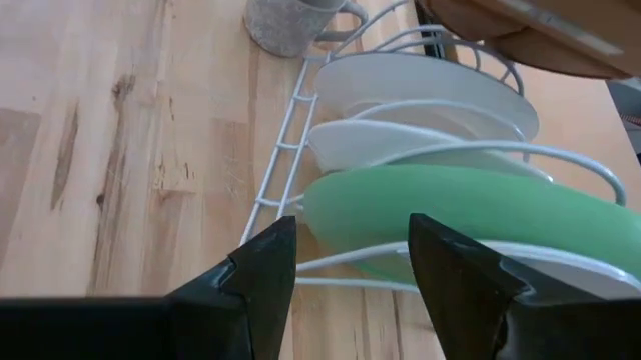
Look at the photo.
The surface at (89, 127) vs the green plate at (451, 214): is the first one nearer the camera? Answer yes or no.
no
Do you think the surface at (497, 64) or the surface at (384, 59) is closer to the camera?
the surface at (384, 59)
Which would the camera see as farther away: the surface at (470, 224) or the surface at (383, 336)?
the surface at (383, 336)
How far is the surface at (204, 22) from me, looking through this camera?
approx. 376 mm
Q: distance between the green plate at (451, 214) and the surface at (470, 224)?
approx. 10 mm
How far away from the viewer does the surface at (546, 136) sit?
approx. 699 mm
